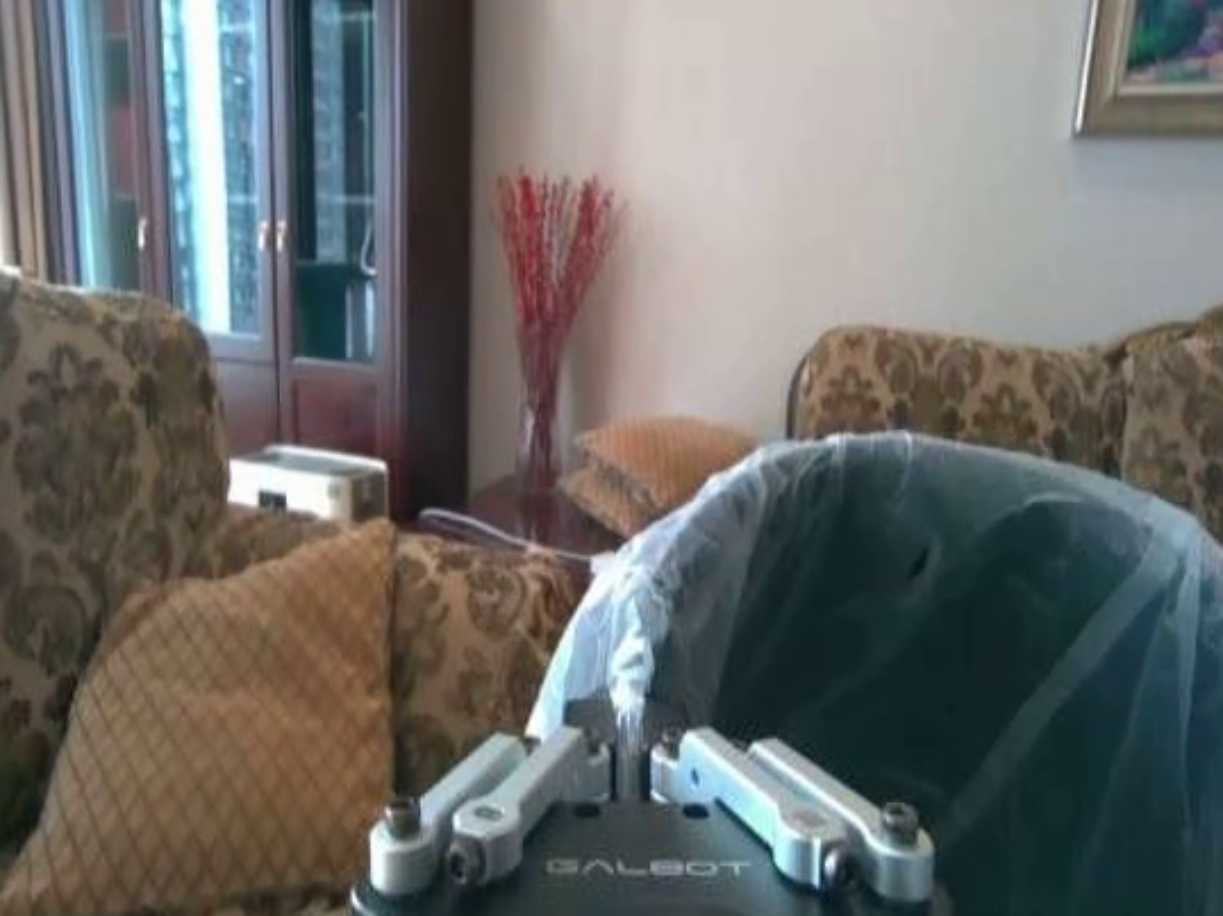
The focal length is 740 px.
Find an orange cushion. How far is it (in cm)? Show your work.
Pixel: (217, 714)
Edge pixels: (154, 589), (211, 907)
Span in the image = sqrt((211 - 154)**2 + (907 - 589)**2) = 323 px
Real span ~ 39.3 cm
Depth = focal length * real span / span in the image = 740 * 39.3 / 323 = 90.0 cm
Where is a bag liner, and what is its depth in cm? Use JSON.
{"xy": [635, 623], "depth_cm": 22.0}
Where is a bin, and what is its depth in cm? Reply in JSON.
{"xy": [987, 696], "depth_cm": 28.0}
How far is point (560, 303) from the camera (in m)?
2.33
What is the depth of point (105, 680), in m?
0.97
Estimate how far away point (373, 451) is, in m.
2.29
